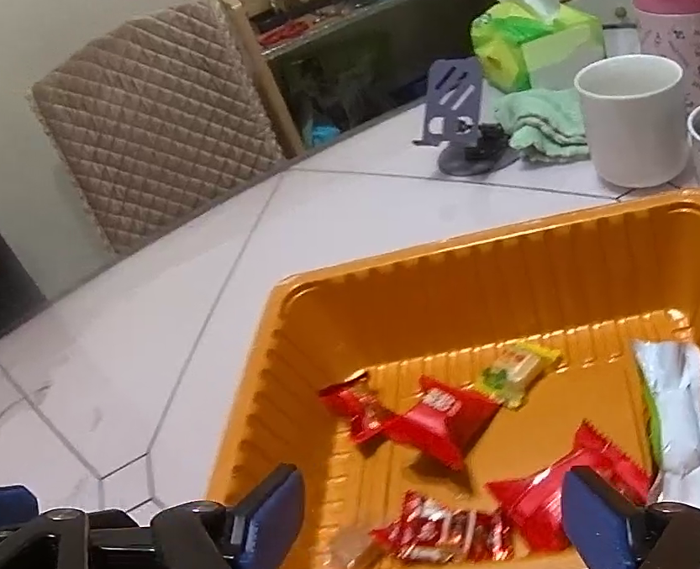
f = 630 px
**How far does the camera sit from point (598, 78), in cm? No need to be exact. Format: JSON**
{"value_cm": 45}

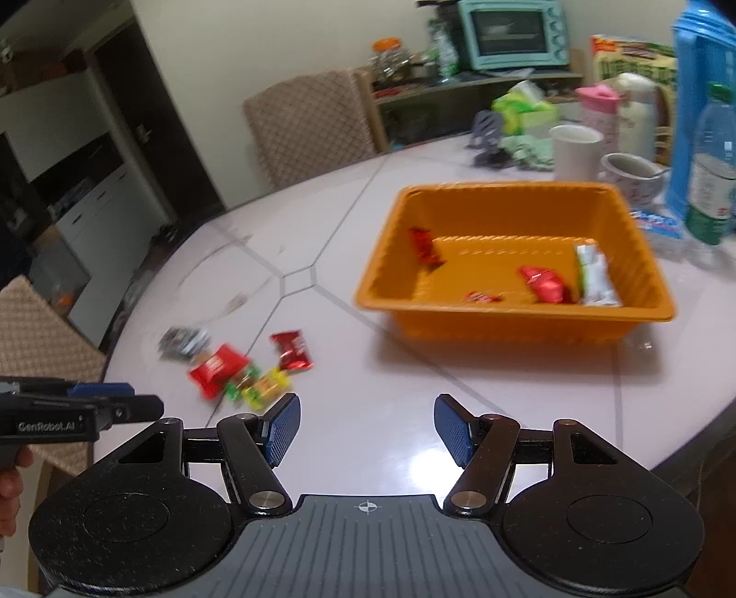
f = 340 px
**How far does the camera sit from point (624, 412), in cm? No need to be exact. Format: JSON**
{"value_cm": 22}

